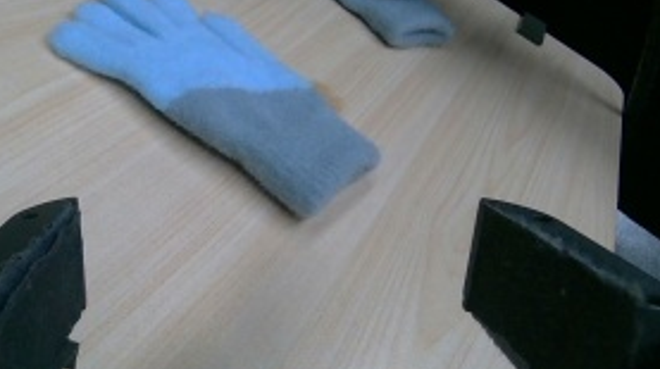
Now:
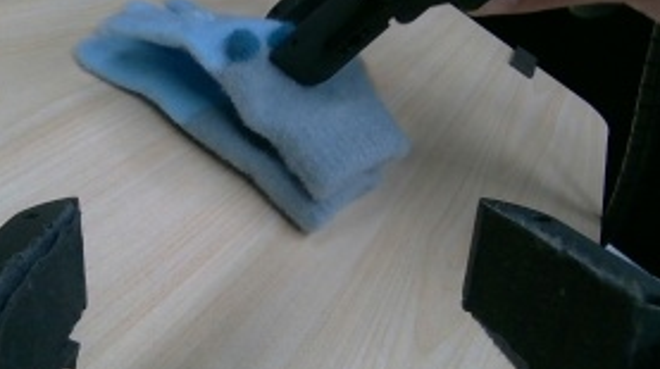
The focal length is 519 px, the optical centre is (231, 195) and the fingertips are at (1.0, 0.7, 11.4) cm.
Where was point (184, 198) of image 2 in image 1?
[168, 189]
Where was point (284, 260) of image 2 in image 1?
[277, 251]
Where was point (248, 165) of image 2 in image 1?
[236, 151]
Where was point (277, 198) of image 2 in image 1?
[267, 185]
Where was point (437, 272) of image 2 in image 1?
[442, 257]
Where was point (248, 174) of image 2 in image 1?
[237, 160]
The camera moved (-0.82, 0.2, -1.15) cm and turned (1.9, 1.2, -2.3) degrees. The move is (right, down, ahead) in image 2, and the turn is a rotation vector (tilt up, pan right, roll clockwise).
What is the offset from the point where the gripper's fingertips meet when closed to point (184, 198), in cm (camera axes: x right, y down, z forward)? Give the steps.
Same point in image 1: (168, 189)
Lens distortion: small
Corrected for the turn = (168, 189) rotated by (-1.9, -1.2, 2.3) degrees = (157, 203)
Parallax in x = 157 - 184 = -27 px
Pixels from centre = 157 - 231 = -74 px
Depth = (focal length * move right - pixels from centre * move ahead) / parallax = (519 * (-0.82) - (-74) * (-1.15)) / (-27) = (-425.58 - 85.1) / (-27) = -510.68 / (-27) = 18.9 cm
Right of the camera = (x - centre x) * depth / focal length = (184 - 231) * 18.9 / 519 = -1.7 cm
Down from the camera = (y - centre y) * depth / focal length = (198 - 195) * 18.9 / 519 = 0.1 cm
Offset = (right, down, depth) - fingertips = (-1.7, 0.1, 18.9) - (1.0, 0.7, 11.4) = (-2.7, -0.6, 7.5) cm
Between the fingers? no
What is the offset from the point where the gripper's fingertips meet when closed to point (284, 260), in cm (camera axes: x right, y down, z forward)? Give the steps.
Same point in image 1: (277, 251)
Lens distortion: small
Corrected for the turn = (277, 251) rotated by (-1.9, -1.2, 2.3) degrees = (264, 270)
Parallax in x = 264 - 284 = -20 px
Pixels from centre = 264 - 231 = 33 px
Depth = (focal length * move right - pixels from centre * move ahead) / parallax = (519 * (-0.82) - 33 * (-1.15)) / (-20) = (-425.58 - (-37.95)) / (-20) = -387.63 / (-20) = 19.4 cm
Right of the camera = (x - centre x) * depth / focal length = (284 - 231) * 19.4 / 519 = 2.0 cm
Down from the camera = (y - centre y) * depth / focal length = (260 - 195) * 19.4 / 519 = 2.4 cm
Offset = (right, down, depth) - fingertips = (2.0, 2.4, 19.4) - (1.0, 0.7, 11.4) = (1.0, 1.7, 8.0) cm
Between the fingers? no
